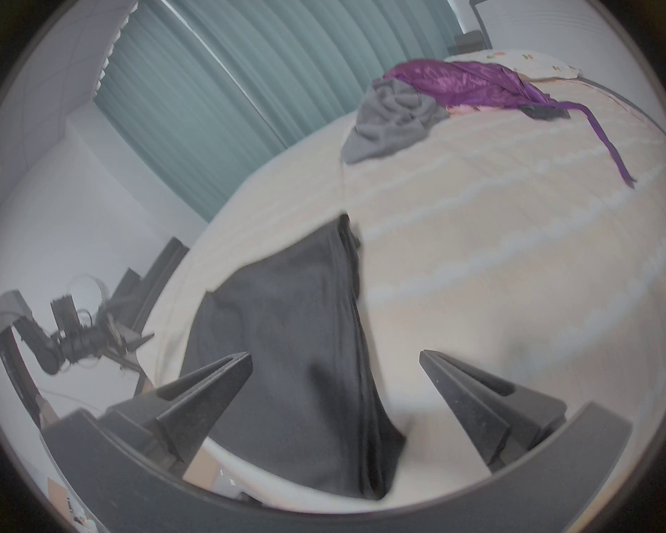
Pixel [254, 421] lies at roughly 0.116 m from the camera.
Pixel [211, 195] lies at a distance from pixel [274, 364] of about 2.431 m.
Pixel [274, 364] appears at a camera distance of 0.141 m.
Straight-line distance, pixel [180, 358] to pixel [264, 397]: 0.272 m.
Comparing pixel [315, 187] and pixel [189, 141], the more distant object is pixel [189, 141].
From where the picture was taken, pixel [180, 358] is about 0.260 m away.
